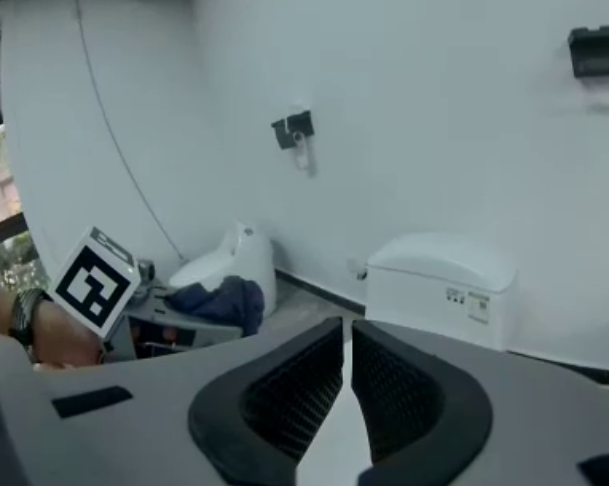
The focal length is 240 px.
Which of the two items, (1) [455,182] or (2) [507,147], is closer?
(2) [507,147]

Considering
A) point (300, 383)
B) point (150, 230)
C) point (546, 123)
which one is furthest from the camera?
point (150, 230)

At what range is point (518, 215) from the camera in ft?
1.661

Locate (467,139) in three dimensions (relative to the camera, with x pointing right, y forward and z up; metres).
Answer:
(0.450, 0.527, 0.281)

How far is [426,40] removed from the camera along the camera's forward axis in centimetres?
47.3

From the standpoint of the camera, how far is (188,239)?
70.73 inches

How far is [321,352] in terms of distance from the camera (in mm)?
95

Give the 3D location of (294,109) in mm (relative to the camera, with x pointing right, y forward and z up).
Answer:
(-60, 935, 567)

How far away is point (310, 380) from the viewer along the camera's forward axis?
0.297 feet

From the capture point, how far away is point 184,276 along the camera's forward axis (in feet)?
4.554

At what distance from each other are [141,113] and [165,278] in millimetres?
1183

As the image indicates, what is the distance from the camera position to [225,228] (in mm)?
1930

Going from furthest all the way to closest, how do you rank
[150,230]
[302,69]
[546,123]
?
[150,230]
[302,69]
[546,123]

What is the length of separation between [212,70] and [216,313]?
1.879 m

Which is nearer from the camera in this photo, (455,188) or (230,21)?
(455,188)

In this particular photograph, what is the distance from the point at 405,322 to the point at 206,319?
1.721 ft

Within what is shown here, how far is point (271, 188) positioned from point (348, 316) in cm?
87.9

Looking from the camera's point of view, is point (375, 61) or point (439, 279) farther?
point (375, 61)

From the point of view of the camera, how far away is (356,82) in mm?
715

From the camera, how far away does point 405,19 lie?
479 millimetres

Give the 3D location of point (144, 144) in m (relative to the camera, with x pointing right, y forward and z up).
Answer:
(-1.152, 1.492, 0.643)

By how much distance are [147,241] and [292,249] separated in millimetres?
1052

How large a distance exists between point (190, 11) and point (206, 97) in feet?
2.564
